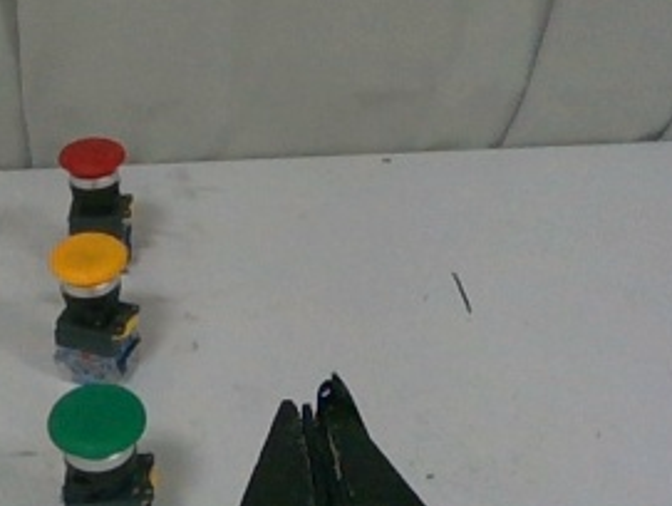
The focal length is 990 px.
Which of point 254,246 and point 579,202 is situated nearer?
point 254,246

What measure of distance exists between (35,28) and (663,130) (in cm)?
44.7

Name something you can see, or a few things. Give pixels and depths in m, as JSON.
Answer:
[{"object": "green button", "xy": [97, 470], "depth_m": 0.376}, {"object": "yellow button", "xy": [95, 301], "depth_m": 0.470}]

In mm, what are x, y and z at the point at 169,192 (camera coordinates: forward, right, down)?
(657, -112, -41)

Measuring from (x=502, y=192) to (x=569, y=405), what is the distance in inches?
7.80

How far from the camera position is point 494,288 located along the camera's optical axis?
0.594 metres

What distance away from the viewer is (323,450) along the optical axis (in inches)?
3.55

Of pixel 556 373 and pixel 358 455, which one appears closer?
pixel 358 455

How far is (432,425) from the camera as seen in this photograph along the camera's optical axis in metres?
0.500

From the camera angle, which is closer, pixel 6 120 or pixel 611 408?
pixel 611 408

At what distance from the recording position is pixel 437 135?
708 millimetres

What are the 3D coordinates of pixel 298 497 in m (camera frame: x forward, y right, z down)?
(0.084, -0.003, 0.020)

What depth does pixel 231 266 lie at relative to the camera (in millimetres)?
596

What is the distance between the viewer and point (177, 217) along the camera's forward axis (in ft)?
2.083

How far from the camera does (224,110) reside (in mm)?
664

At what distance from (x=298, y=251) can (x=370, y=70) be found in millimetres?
137

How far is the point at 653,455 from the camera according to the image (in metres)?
0.496

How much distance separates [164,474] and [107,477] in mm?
81
